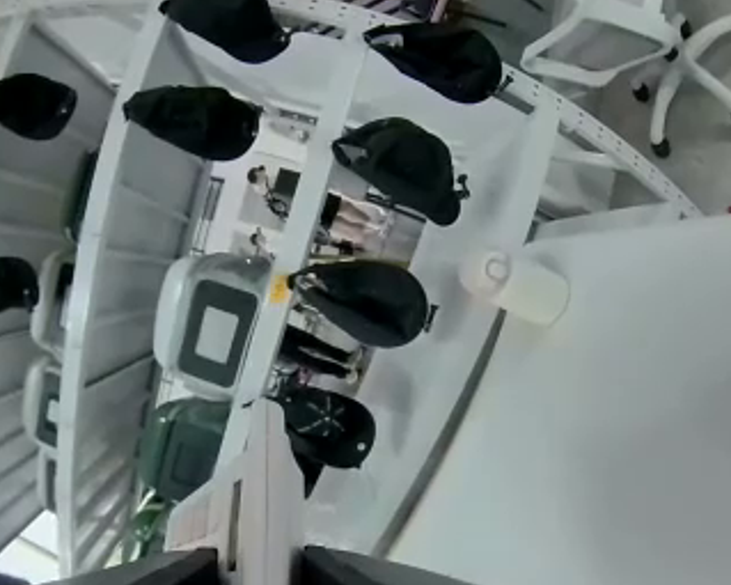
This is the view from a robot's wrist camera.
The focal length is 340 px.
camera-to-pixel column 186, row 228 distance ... 1.17 metres
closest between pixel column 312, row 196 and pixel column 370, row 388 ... pixel column 312, row 196
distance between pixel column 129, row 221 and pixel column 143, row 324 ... 0.41 metres
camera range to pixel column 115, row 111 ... 0.60 metres
